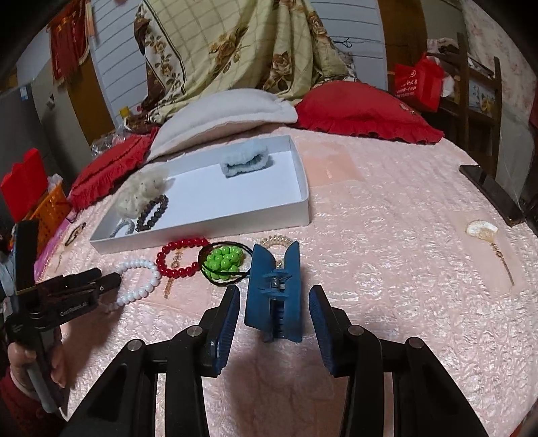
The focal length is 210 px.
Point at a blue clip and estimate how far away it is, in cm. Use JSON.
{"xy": [273, 296], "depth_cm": 12.8}
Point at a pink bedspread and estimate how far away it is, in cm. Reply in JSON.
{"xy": [387, 248], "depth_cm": 18.0}
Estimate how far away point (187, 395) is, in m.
0.045
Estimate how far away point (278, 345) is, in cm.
14.0
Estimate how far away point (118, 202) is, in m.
0.296
